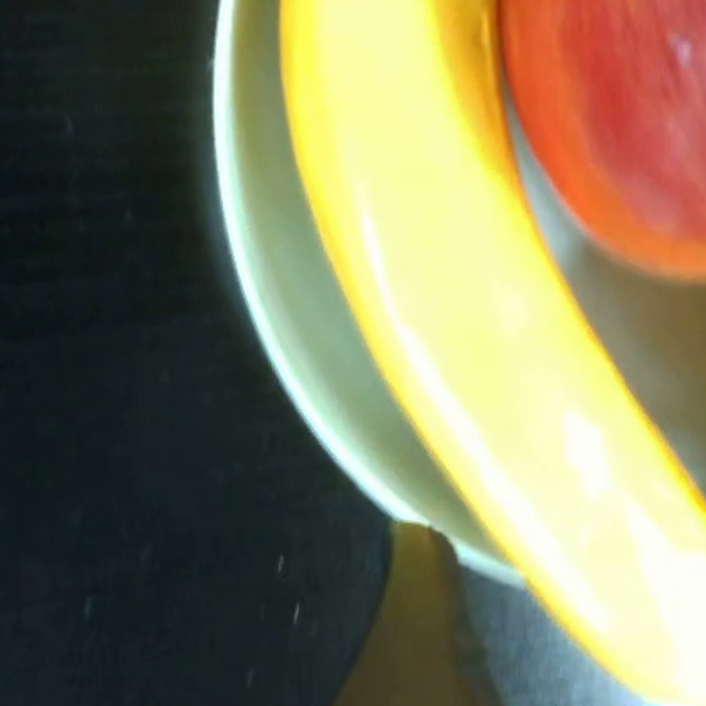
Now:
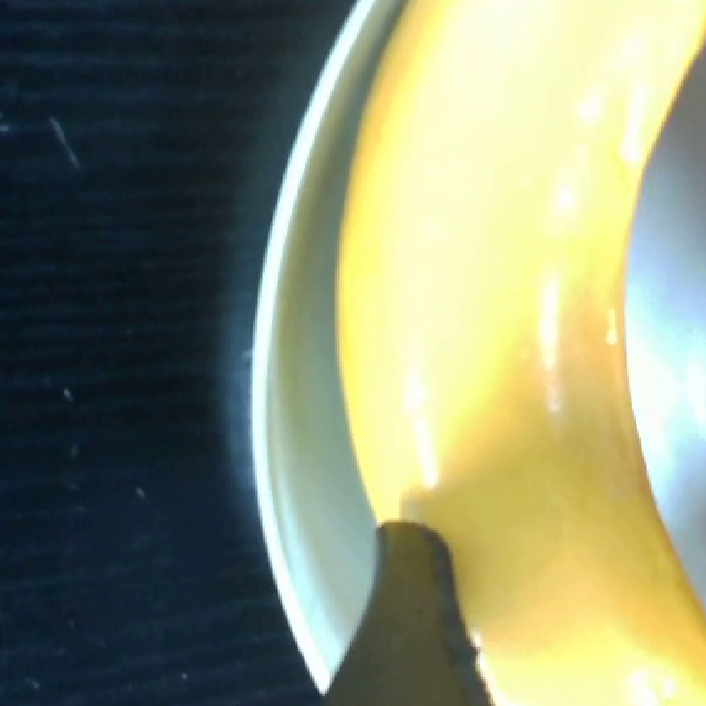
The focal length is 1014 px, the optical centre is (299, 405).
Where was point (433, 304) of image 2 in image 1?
[348, 19]
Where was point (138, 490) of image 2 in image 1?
[125, 215]
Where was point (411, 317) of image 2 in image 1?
[332, 32]
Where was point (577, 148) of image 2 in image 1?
out of view
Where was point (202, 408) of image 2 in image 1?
[176, 147]
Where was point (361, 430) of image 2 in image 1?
[296, 131]
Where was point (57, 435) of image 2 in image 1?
[60, 166]
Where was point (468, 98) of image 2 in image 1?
out of view
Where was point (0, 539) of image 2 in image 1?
[16, 251]
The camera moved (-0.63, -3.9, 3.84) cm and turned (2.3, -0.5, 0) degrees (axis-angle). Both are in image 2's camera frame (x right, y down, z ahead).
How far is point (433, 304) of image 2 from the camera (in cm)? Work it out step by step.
In image 1: (348, 19)
Lens distortion: small
Corrected for the turn = (348, 19) rotated by (-2.3, 0.5, 0) degrees = (356, 65)
Shift in y = 65 - 304 = -239 px
Pixels from centre = 65 - 405 = -340 px
Depth = (focal length · move down - pixels from centre · move ahead) / shift = (1014 · (-3.9) - (-340) · 3.84) / (-239) = (-3954.6 - (-1305.6)) / (-239) = -2649 / (-239) = 11.1 cm
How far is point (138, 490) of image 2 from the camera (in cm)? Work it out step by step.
In image 1: (125, 215)
Lens distortion: small
Corrected for the turn = (125, 215) rotated by (-2.3, 0.5, 0) degrees = (135, 257)
Shift in y = 257 - 490 = -233 px
Pixels from centre = 257 - 405 = -148 px
Depth = (focal length · move down - pixels from centre · move ahead) / shift = (1014 · (-3.9) - (-148) · 3.84) / (-233) = (-3954.6 - (-568.32)) / (-233) = -3386.28 / (-233) = 14.5 cm
